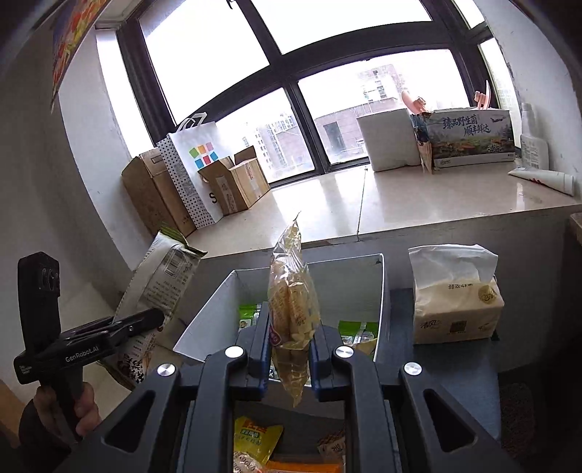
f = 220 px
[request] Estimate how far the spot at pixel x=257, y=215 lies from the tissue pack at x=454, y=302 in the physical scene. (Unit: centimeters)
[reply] 58.1
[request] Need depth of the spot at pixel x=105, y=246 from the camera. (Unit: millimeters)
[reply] 801
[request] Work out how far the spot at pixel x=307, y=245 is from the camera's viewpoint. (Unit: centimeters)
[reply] 40.9
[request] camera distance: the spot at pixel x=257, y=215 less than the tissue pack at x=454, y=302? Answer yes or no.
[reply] no
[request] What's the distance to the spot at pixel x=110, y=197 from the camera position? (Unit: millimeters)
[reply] 720
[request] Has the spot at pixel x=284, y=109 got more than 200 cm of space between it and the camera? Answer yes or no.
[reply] no
